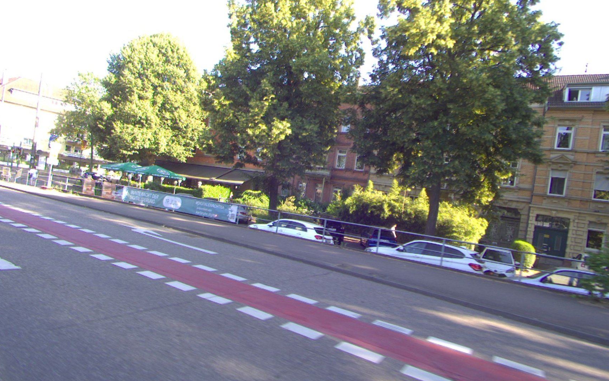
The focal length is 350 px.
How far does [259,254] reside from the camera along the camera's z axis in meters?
9.34

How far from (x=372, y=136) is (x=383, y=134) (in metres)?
0.59

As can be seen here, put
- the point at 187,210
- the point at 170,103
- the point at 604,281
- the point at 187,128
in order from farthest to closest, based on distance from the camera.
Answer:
the point at 187,128 → the point at 170,103 → the point at 187,210 → the point at 604,281

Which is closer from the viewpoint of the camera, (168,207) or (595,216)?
(168,207)

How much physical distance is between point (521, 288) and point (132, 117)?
38120mm

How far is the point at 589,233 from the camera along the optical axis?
2987 centimetres

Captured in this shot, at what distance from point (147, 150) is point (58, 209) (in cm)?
2874

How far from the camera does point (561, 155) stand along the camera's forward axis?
2675 cm

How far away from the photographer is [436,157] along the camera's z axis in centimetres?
1561

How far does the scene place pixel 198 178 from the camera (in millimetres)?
40714

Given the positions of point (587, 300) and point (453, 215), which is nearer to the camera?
point (587, 300)

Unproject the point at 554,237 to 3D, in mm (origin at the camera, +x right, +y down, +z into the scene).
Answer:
(19186, 3529, 26727)

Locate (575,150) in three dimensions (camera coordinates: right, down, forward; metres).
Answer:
(20.35, -2.85, 26.32)

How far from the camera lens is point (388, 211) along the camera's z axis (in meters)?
25.6

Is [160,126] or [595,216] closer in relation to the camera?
[595,216]

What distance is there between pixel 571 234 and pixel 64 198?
109 feet

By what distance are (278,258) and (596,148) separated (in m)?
28.3

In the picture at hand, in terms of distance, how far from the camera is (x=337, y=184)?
1414 inches

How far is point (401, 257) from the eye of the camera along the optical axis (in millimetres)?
12775

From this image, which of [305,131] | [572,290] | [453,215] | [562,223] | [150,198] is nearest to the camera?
[572,290]

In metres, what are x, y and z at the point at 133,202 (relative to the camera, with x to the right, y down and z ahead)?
(-8.79, 0.61, 17.95)

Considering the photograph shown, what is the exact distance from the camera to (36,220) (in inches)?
383

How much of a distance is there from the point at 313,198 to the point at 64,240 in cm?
3030
